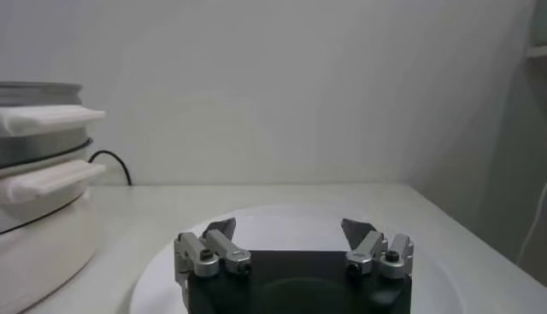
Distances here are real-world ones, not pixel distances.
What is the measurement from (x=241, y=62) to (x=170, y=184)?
318mm

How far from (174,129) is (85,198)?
294 millimetres

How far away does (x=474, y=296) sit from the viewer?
0.946 feet

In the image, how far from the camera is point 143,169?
0.647m

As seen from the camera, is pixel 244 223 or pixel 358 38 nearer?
pixel 244 223

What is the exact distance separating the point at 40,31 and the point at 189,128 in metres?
0.368

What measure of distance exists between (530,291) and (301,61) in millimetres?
491

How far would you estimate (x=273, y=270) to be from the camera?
0.147 m

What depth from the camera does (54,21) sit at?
587mm

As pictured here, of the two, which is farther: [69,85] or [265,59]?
[265,59]

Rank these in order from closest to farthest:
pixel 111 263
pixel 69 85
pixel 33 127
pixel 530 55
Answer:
pixel 33 127 → pixel 69 85 → pixel 111 263 → pixel 530 55

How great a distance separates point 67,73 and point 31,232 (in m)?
0.480

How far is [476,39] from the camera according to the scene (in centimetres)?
55.6

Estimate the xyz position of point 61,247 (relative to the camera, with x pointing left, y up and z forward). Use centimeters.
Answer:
(23.2, -9.4, 30.3)

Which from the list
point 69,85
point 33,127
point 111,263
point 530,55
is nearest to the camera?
point 33,127

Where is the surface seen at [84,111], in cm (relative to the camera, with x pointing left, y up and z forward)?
(19.9, 5.1, 29.1)

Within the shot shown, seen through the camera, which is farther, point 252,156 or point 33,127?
point 252,156

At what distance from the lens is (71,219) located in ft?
1.042

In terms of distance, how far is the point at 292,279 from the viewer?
139 millimetres

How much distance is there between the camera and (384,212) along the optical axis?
1.595 ft

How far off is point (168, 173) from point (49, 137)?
37.1 cm

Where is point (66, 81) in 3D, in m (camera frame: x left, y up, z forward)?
(0.461, 0.173, 0.615)

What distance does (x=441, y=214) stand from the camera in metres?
0.476
